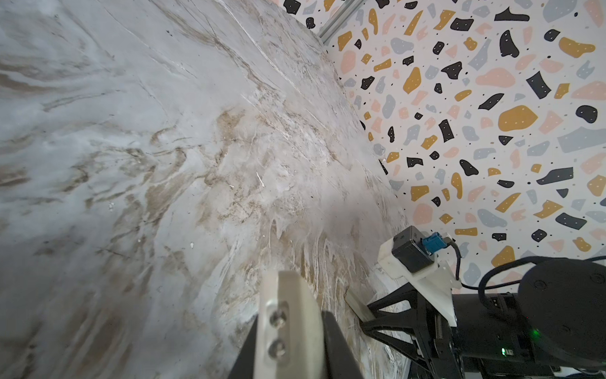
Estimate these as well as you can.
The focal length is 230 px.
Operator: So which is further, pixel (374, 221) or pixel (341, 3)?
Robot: Pixel (341, 3)
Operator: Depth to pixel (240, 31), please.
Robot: ~0.365 m
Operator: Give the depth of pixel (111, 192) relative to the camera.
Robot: ~0.149 m
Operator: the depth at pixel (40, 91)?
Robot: ~0.143 m
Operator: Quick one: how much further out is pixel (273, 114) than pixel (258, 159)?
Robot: ~0.067 m
